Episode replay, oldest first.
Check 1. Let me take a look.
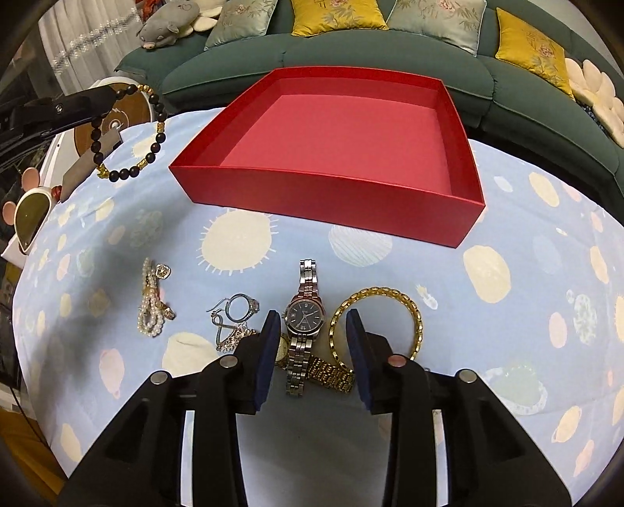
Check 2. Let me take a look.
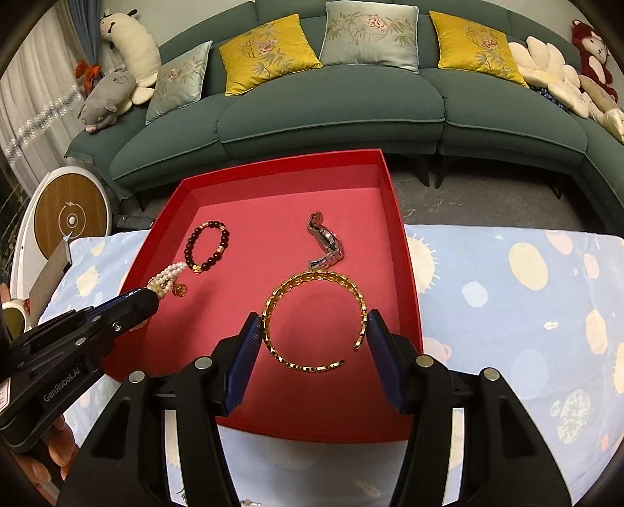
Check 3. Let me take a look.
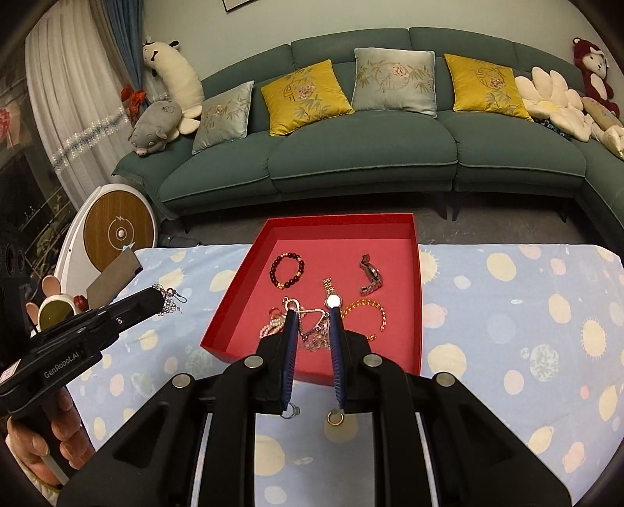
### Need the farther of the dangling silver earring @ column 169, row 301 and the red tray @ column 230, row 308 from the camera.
The red tray.

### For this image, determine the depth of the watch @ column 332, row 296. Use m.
0.304 m.

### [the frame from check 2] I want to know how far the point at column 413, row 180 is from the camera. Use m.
0.835 m.

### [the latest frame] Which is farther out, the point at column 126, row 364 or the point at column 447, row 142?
The point at column 447, row 142.

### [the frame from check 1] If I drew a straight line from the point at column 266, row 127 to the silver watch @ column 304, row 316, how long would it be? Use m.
0.241 m.

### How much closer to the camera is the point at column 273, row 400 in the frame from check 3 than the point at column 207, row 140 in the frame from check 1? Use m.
0.148 m.

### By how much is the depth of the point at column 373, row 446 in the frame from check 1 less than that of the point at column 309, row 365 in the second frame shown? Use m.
0.054 m.

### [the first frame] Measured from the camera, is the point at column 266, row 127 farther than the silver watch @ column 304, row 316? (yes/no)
Yes.

